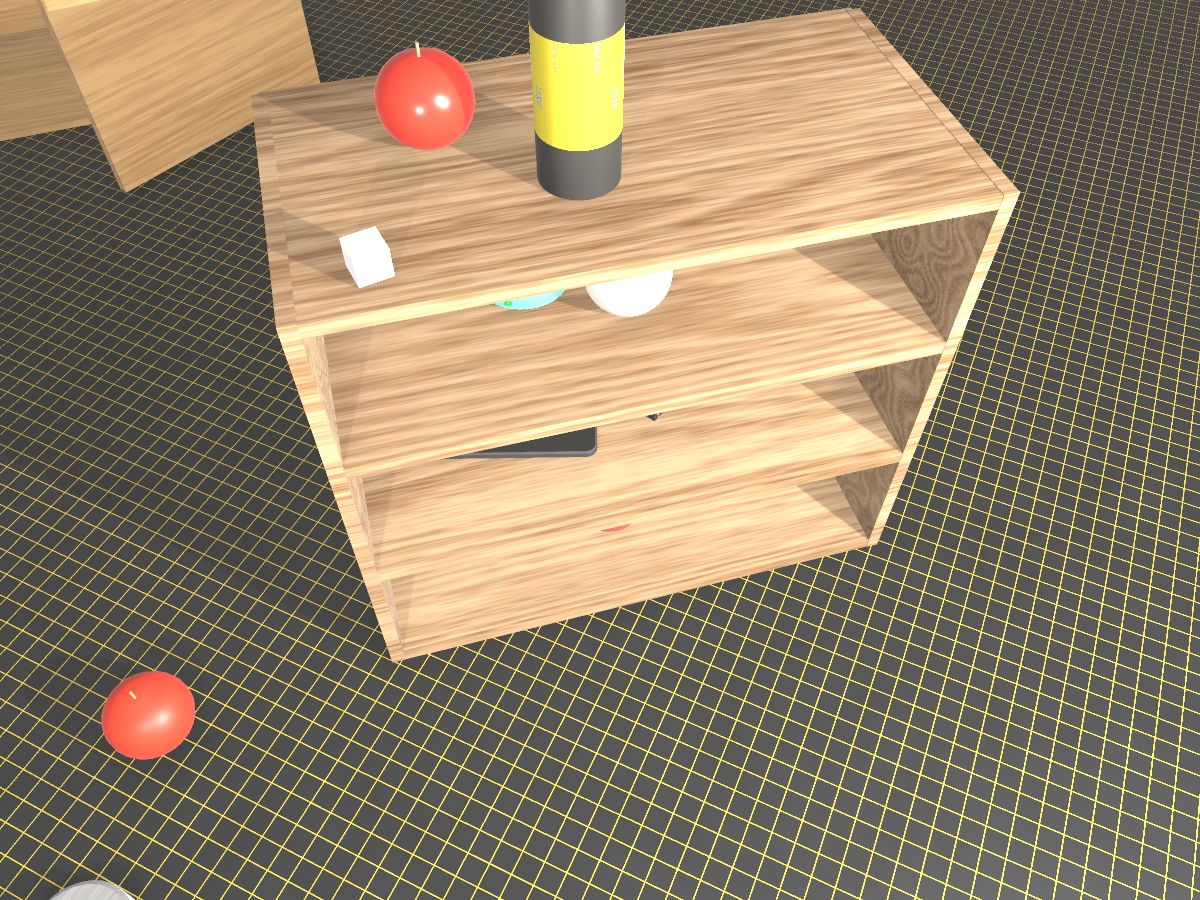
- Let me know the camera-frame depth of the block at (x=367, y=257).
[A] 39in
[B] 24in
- [B] 24in
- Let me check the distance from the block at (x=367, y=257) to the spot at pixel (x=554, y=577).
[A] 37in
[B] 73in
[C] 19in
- [C] 19in
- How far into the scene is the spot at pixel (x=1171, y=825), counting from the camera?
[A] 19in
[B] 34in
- [B] 34in
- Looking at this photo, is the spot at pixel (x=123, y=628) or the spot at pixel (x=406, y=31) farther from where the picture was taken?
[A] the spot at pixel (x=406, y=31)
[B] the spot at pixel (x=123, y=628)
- [A] the spot at pixel (x=406, y=31)
